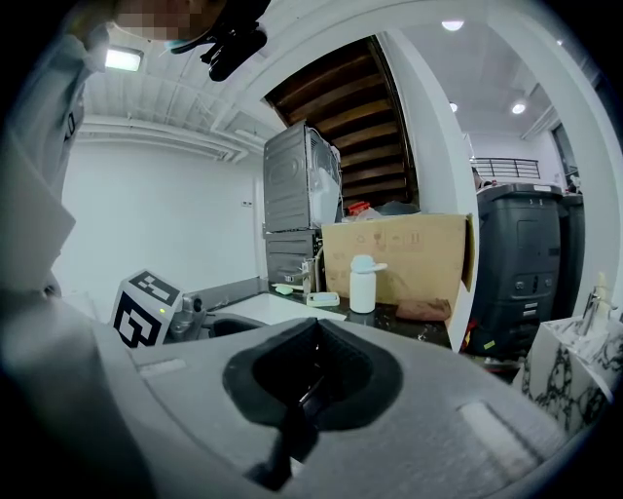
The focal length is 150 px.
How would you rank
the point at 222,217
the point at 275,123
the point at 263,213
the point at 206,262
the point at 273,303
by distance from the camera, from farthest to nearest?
the point at 263,213, the point at 222,217, the point at 206,262, the point at 275,123, the point at 273,303

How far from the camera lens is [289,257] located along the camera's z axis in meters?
1.099

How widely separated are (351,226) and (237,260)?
2.497 m

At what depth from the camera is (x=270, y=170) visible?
114.9cm

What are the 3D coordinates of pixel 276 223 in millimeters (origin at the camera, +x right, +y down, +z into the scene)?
(-304, -174, 1148)

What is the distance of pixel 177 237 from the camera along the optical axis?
1.696m

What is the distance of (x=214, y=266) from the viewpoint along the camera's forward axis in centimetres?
214.4

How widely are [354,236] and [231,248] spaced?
2454 millimetres

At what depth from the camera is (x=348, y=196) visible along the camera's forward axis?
2.447 metres

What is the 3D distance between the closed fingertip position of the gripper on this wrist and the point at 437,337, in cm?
39.0

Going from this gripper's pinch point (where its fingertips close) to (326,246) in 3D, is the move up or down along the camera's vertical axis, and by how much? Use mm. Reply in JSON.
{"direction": "up", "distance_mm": 50}

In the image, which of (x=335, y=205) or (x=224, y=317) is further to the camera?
(x=335, y=205)

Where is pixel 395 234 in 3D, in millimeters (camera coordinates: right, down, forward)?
(265, -36, 448)

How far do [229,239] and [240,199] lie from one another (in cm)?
76.8

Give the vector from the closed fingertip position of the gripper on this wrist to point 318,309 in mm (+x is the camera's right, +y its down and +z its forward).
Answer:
(21, 179, 402)

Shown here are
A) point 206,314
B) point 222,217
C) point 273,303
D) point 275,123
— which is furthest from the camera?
point 222,217

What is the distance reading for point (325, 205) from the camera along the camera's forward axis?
1.034 meters

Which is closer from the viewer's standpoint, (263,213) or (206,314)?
(206,314)

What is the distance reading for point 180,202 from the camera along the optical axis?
1703mm

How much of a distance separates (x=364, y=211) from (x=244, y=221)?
7.920 ft

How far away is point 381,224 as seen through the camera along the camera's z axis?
1.540ft

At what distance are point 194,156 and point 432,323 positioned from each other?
10.383ft

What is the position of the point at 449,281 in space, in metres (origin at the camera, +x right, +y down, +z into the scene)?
(0.442, 0.118, 0.379)

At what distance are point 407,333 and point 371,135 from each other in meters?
1.952

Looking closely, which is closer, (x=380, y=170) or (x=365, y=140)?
(x=365, y=140)

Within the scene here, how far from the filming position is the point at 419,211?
1.181 m

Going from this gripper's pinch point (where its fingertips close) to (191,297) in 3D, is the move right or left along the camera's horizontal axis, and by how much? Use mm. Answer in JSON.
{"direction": "left", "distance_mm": 143}
